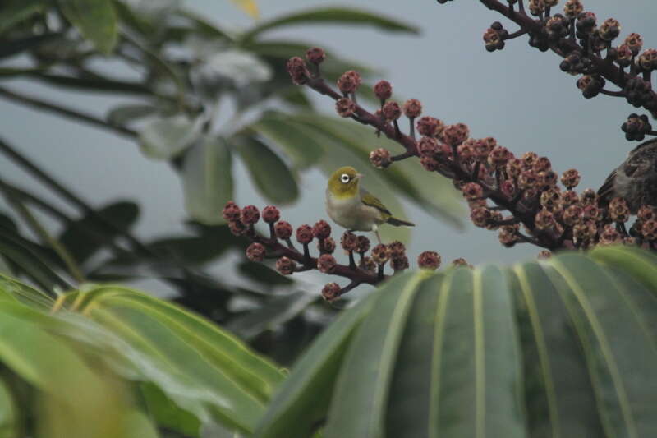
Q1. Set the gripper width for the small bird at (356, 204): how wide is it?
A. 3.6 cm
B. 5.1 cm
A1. B

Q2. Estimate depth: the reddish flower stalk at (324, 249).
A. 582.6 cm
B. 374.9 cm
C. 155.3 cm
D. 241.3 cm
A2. C

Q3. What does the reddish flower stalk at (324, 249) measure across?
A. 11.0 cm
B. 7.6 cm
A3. B

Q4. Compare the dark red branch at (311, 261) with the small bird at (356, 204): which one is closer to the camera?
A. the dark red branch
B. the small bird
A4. A

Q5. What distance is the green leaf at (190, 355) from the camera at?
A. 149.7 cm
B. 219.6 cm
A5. A

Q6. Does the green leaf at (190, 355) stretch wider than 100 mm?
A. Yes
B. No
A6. B

